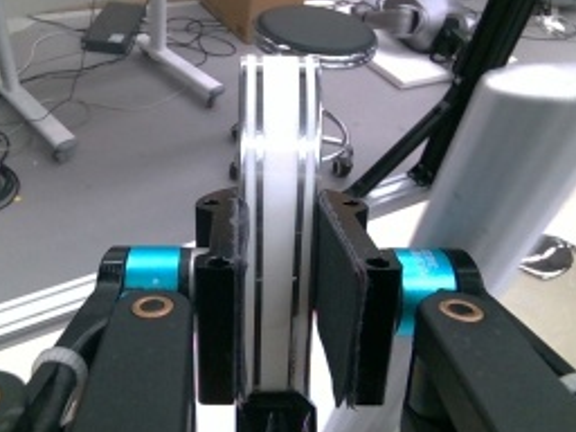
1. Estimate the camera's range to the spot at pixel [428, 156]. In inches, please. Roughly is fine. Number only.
60
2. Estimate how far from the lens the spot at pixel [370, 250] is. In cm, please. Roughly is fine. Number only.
8
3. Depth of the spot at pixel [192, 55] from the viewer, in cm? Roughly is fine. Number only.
201
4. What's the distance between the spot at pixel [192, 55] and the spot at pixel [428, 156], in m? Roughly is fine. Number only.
1.08
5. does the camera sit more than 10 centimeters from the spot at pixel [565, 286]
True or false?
true
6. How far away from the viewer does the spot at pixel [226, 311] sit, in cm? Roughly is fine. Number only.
8
